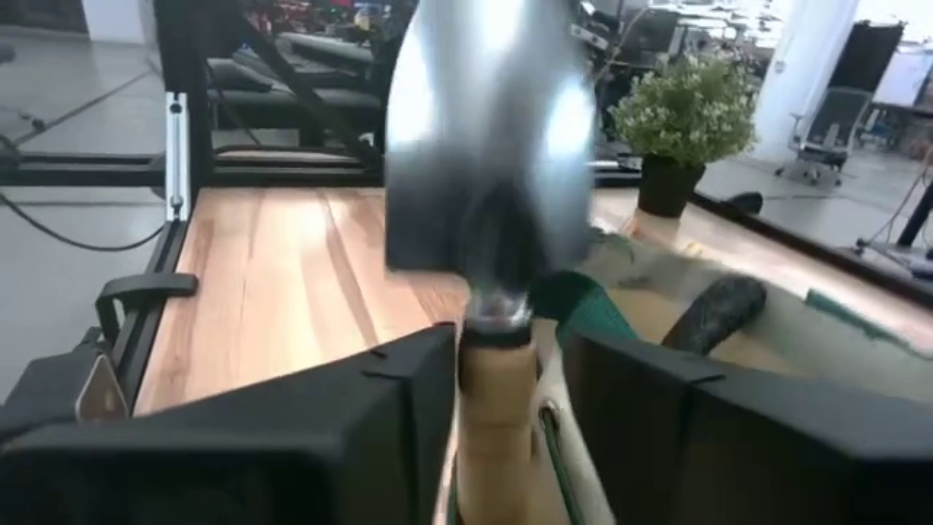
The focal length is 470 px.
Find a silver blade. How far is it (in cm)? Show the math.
Position in the image: (490, 96)
Edges: (387, 141), (593, 145)
Apparent size = sqrt((593 - 387)^2 + (145 - 141)^2) = 206 px
True size ≈ 4.4 cm
Distance from the camera = focal length * true size / apparent size = 470 * 4.4 / 206 = 10.0 cm
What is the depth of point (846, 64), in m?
4.524
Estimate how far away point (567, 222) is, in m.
0.100
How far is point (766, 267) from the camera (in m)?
0.559
